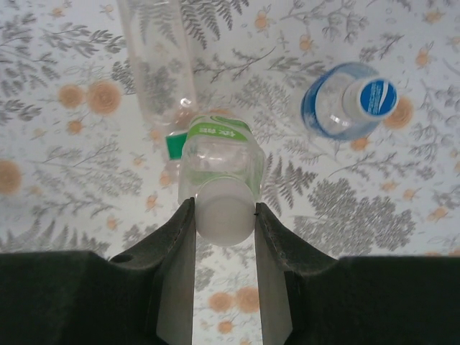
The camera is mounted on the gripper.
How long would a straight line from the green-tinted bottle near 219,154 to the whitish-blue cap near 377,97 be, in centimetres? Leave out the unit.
11.3
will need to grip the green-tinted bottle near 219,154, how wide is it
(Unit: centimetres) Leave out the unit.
5.5
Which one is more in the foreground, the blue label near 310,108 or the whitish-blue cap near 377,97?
whitish-blue cap
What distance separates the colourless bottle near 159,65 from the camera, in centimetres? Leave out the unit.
34.2
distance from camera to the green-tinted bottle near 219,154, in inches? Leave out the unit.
6.8
